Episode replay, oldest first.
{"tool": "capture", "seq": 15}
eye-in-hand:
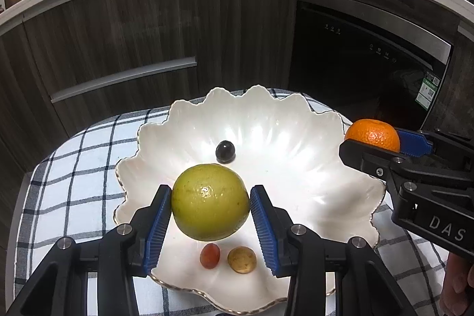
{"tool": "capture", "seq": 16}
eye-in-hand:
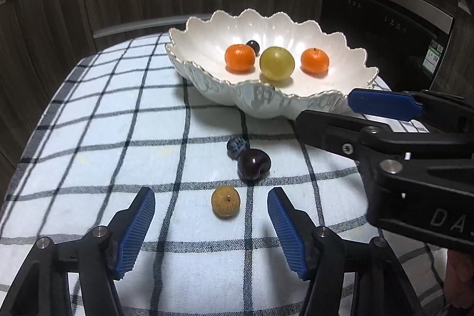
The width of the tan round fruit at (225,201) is 21 mm.
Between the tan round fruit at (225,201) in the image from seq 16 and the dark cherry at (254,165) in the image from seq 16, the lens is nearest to the tan round fruit.
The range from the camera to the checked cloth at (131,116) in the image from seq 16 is 234 mm.
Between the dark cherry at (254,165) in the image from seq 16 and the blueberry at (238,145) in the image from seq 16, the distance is 29 mm.
